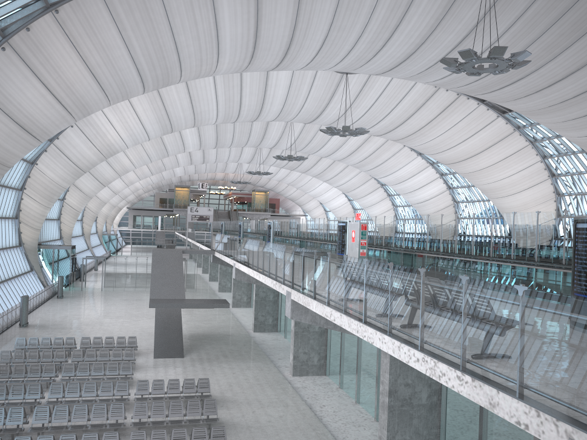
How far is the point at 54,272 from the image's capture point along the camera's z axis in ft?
160

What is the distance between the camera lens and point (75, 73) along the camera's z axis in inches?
1003

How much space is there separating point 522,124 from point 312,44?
26.4 metres

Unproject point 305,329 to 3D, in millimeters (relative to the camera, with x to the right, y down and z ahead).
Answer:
(514, 4901, 23968)

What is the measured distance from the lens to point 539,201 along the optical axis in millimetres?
53699

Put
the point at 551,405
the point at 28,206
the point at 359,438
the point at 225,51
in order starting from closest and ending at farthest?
the point at 551,405 → the point at 359,438 → the point at 225,51 → the point at 28,206

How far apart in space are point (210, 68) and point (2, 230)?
20.1 metres

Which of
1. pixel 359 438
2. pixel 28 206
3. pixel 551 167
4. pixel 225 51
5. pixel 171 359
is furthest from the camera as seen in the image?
pixel 551 167

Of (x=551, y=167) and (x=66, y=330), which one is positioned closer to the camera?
(x=66, y=330)

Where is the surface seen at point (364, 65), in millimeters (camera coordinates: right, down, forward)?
(4449, -9731, 33784)

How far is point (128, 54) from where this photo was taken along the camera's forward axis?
85.0 feet

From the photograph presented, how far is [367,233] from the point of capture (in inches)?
733

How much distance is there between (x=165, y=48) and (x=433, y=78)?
59.8 feet

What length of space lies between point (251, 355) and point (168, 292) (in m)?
5.26

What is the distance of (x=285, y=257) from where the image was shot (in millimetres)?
14260

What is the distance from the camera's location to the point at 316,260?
11449mm

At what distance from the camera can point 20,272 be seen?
135 ft

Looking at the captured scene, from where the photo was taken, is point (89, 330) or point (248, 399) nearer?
point (248, 399)

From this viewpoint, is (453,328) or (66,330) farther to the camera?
(66,330)

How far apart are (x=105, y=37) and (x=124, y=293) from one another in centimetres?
2898

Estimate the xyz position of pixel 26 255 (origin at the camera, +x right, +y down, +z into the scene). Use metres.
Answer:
(-21.80, 2.93, 43.96)

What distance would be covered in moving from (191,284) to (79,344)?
23.7 metres

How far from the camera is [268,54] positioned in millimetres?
30221
